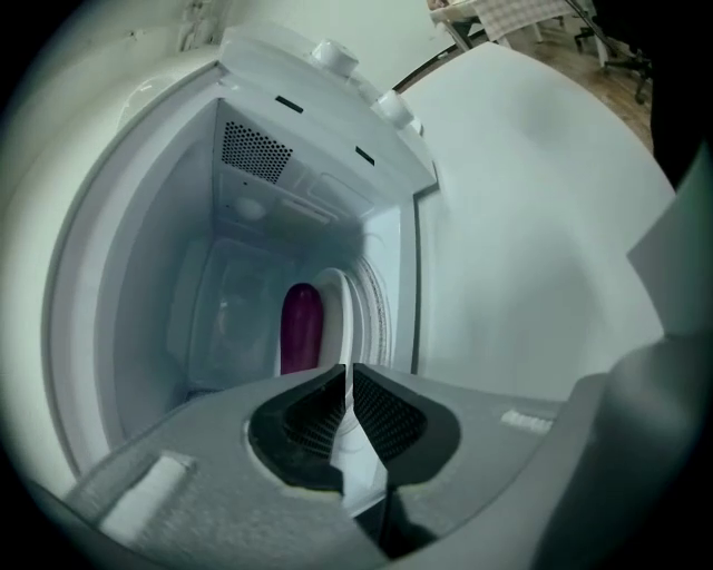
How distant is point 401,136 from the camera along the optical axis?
13.9cm

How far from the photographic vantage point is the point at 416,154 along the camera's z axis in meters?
0.153

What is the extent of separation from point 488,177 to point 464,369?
0.200 meters

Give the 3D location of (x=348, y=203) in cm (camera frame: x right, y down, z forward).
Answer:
(-0.5, -8.6, 17.2)

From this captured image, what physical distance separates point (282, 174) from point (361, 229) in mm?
103

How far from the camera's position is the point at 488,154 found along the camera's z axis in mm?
140

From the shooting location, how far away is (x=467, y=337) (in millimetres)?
128

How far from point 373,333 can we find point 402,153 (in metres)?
0.185

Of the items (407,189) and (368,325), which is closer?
(368,325)

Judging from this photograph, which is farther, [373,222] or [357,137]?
[373,222]

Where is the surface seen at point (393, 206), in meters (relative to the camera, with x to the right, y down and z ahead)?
(0.044, -0.082, 0.171)

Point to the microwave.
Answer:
(257, 200)

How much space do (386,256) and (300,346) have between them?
124mm

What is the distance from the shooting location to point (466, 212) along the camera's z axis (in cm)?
15.5

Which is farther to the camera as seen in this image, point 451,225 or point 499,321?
point 451,225

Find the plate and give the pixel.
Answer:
(338,300)

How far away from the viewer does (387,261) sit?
0.163 m

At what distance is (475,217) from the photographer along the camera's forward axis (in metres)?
0.147

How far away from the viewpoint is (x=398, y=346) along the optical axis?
0.137 metres
